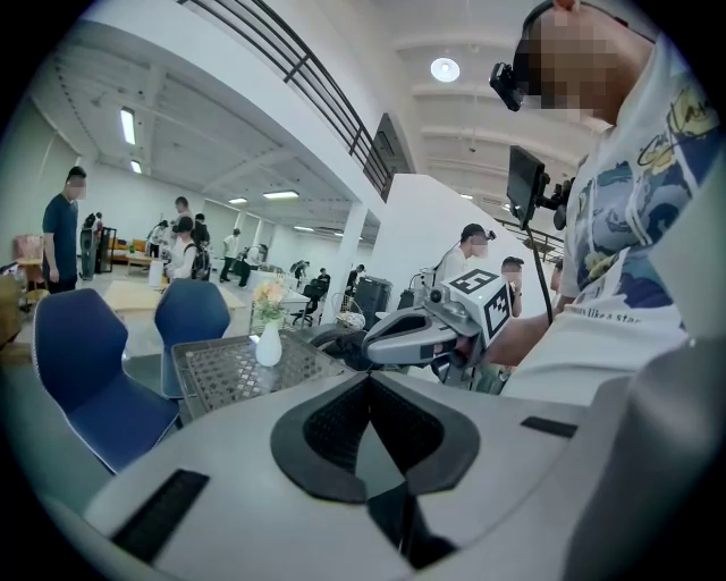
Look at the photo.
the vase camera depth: 2.0 ft
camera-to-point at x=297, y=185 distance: 10.7 ft
